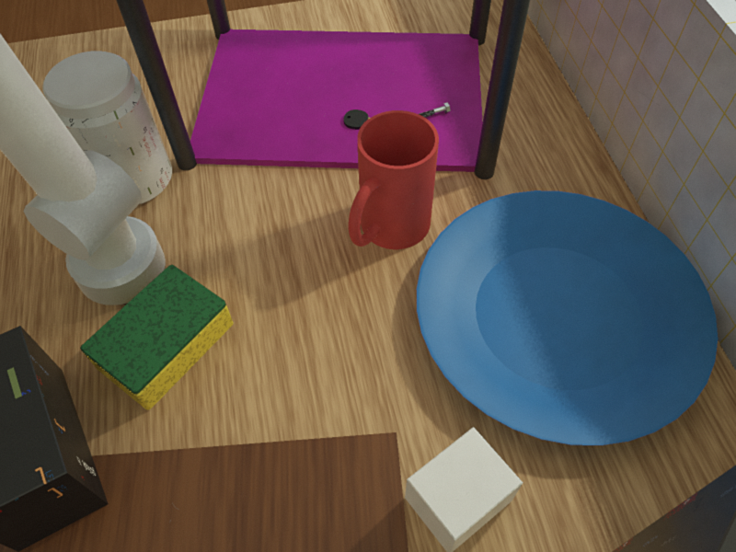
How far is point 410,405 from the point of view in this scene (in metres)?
0.522

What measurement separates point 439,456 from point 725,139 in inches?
12.64

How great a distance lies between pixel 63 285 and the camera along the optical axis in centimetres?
59.1

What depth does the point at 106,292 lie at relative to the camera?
557mm

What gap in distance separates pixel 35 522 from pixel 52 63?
54.2 cm

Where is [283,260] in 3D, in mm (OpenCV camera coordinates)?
(-77, -14, 602)

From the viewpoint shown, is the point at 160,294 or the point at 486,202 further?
the point at 486,202

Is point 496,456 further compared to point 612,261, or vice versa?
point 612,261

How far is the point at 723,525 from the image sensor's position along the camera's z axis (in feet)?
0.852

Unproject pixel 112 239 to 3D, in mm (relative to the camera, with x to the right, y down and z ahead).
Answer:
(-208, -30, 535)

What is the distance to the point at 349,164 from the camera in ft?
2.163

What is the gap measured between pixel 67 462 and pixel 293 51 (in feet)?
1.678

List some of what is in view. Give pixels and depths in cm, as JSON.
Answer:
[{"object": "box", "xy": [461, 489], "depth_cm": 43.9}, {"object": "jar", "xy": [109, 116], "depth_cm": 55.1}, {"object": "mug", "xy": [394, 187], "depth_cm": 53.5}, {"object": "plate", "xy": [567, 317], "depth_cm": 55.9}]

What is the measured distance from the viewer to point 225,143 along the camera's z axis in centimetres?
67.5

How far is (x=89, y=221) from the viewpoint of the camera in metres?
0.495

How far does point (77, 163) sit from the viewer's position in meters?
0.482

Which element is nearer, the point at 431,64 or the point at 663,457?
the point at 663,457

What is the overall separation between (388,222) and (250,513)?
0.859 ft
